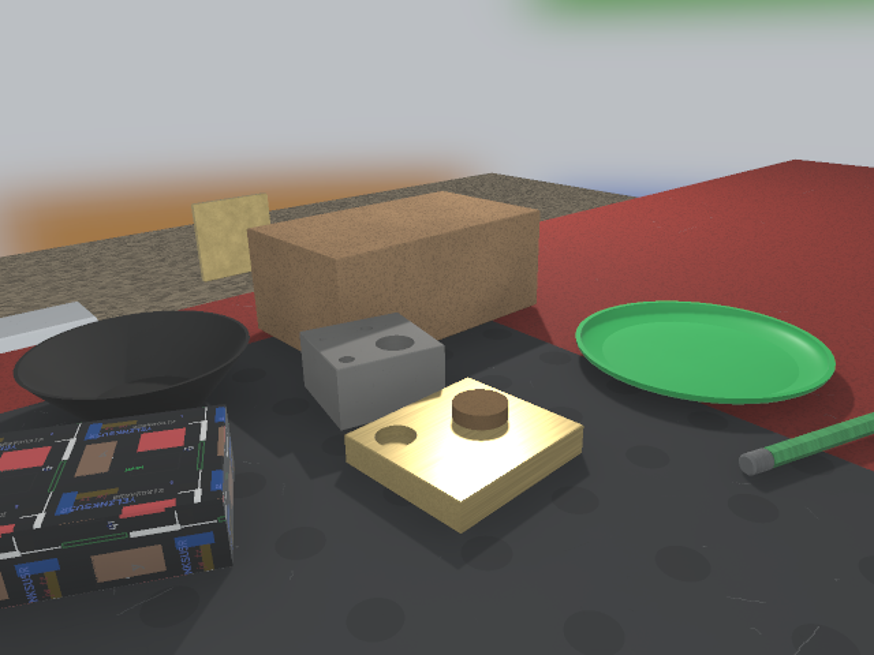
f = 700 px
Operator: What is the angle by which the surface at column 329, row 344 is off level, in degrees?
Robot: 1
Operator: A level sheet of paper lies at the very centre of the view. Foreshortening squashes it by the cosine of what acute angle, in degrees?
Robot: 68
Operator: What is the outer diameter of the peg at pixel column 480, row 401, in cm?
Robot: 2.8
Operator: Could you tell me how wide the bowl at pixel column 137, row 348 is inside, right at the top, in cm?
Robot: 11.5
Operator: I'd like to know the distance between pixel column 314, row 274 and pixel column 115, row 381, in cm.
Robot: 13.2
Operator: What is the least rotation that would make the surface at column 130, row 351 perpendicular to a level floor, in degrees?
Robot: 40
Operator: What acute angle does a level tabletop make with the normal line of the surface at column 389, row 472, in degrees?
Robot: 0
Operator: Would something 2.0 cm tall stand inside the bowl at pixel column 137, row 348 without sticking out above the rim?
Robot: yes
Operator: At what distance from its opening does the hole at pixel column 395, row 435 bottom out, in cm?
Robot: 0.6
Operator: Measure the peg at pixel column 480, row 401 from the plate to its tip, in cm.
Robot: 0.8
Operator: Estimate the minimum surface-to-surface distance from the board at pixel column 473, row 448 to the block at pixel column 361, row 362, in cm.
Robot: 0.9
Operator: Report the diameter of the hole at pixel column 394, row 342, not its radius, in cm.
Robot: 2.2
